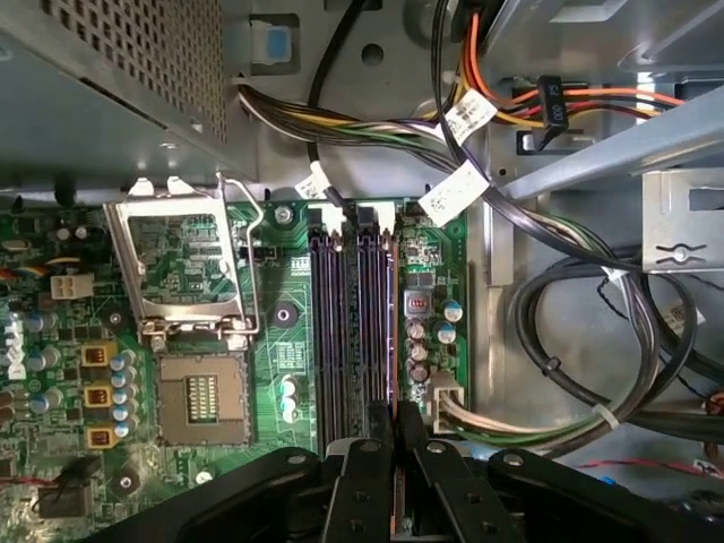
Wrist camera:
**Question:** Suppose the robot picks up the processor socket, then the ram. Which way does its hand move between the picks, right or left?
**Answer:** Right

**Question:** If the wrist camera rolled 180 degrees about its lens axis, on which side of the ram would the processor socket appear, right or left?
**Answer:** Right

